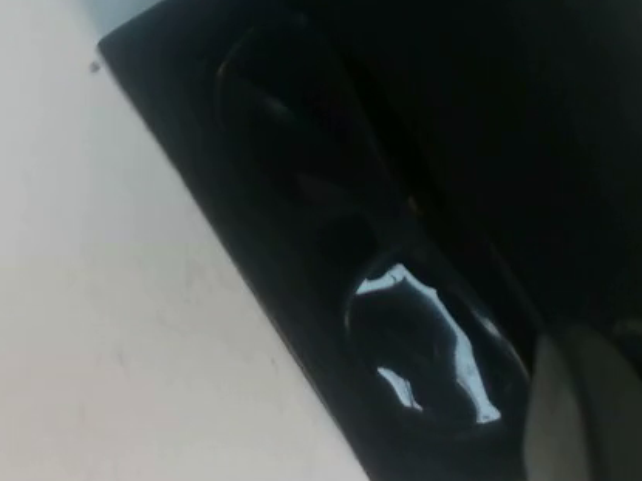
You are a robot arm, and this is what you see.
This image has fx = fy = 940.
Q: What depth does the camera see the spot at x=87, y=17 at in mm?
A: 295 mm
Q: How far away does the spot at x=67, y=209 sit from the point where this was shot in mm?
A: 295 mm
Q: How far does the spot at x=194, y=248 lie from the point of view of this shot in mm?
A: 295 mm
